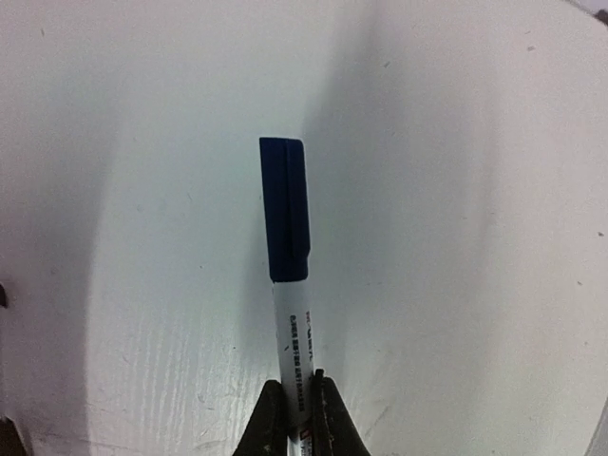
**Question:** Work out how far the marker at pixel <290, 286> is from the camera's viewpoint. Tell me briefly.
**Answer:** That's 3 inches.

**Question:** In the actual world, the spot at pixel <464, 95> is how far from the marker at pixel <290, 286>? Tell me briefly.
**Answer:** roughly 6 inches

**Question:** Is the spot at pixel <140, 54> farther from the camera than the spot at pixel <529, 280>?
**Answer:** Yep.

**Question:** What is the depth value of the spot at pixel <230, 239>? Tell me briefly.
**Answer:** That's 6 inches.

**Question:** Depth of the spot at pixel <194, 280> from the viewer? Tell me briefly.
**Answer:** Around 6 inches.

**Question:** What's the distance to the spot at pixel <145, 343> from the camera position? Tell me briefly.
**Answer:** The depth is 6 inches.

